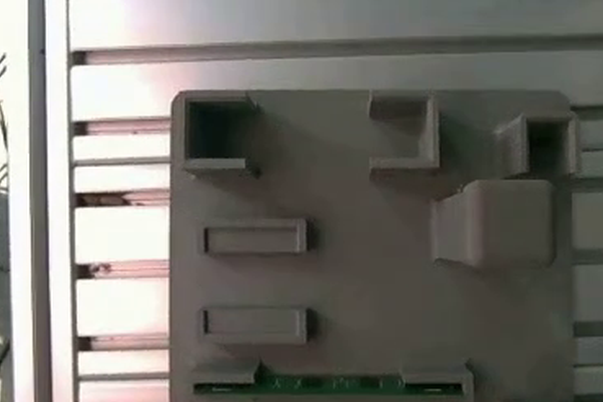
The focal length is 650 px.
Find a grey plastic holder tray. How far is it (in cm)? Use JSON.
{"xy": [370, 254], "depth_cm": 34.8}
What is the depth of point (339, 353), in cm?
34.7
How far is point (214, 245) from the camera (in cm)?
34.0
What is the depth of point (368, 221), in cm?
34.8
